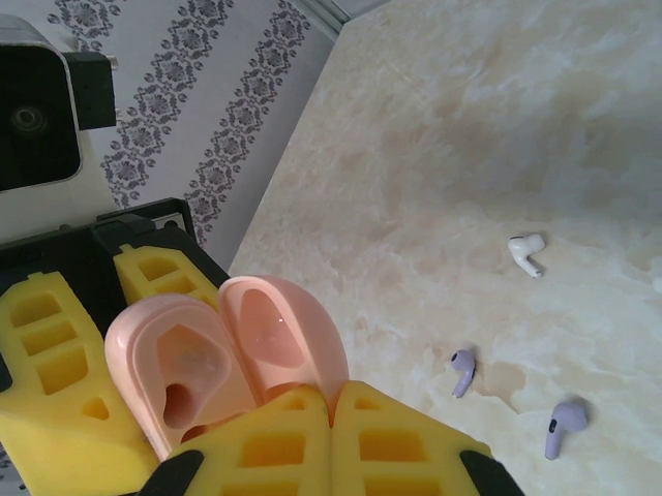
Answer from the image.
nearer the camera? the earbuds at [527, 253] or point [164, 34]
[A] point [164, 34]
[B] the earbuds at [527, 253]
B
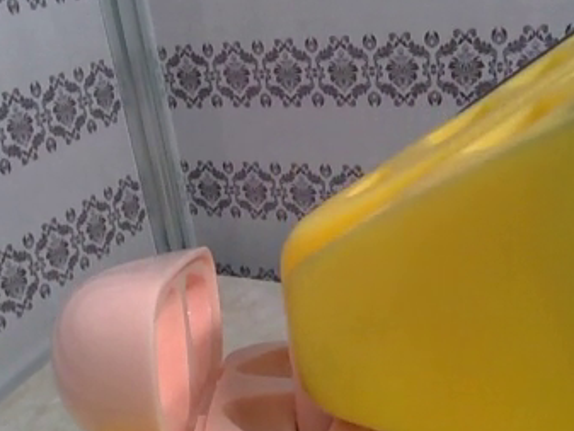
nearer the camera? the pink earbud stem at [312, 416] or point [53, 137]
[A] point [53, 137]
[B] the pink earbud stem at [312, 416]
B
